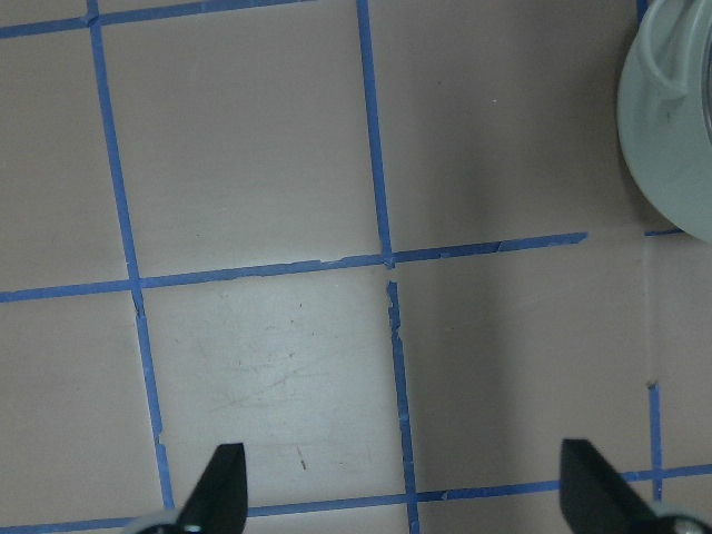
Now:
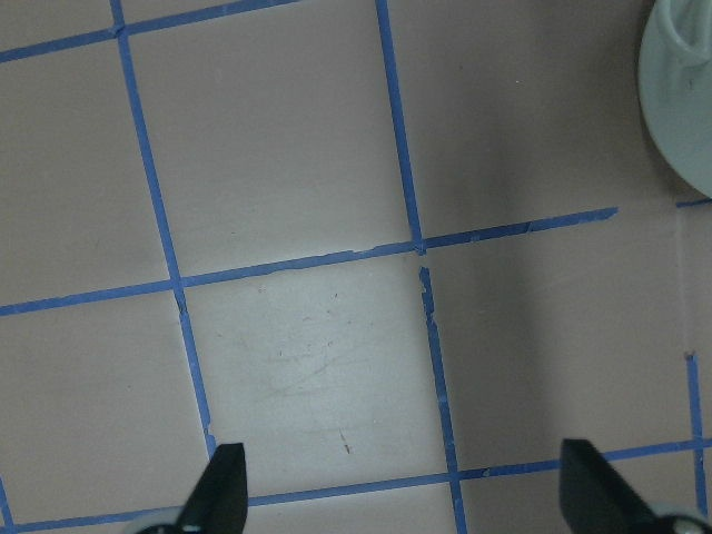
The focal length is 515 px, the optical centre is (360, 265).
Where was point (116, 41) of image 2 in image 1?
[88, 31]
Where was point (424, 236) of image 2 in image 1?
[394, 250]
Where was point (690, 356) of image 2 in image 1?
[652, 385]
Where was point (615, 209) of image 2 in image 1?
[585, 234]
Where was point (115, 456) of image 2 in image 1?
[58, 462]
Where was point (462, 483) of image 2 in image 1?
[419, 505]
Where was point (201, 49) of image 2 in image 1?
[177, 45]
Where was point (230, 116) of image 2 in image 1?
[202, 115]
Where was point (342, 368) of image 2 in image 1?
[302, 381]
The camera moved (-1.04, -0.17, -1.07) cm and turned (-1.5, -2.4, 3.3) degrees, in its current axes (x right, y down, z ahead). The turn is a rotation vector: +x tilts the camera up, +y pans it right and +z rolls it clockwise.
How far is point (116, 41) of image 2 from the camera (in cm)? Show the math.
Same point in image 1: (88, 31)
Lens distortion: small
With the camera's turn undone = (88, 31) rotated by (1.5, 2.4, -3.3) degrees = (99, 35)
Shift in x = 99 − 116 = -17 px
Pixels from centre = 99 − 360 = -261 px
Depth = (focal length × move right − pixels from centre × move ahead) ÷ shift = (515 × (-1.04) − (-261) × (-1.07)) ÷ (-17) = (-535.6 − 279.27) ÷ (-17) = -814.87 ÷ (-17) = 47.9 cm
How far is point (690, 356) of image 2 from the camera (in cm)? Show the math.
Same point in image 1: (652, 385)
Lens distortion: small
With the camera's turn undone = (652, 385) rotated by (1.5, 2.4, -3.3) degrees = (686, 356)
Shift in x = 686 − 690 = -4 px, too small to triangulate
Estimated depth ≈ 49.3 cm
